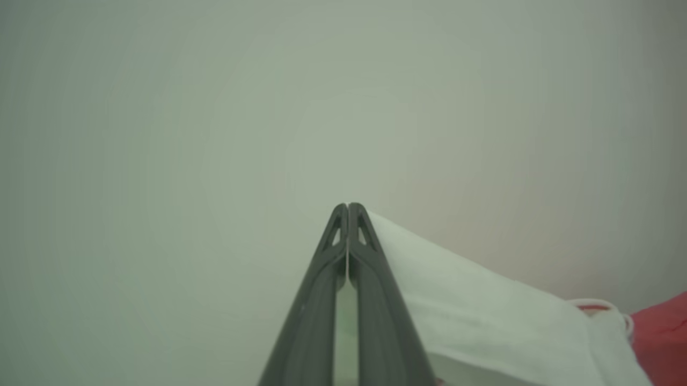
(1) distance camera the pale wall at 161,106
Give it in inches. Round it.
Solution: 11 in.
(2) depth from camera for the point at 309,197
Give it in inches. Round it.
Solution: 13 in.
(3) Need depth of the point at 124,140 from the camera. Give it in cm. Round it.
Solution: 27 cm.
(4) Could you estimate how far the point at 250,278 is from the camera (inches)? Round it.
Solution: 13 in.
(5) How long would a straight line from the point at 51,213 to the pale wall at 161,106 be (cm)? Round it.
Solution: 14 cm.
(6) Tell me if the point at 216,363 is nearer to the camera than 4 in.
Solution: No.
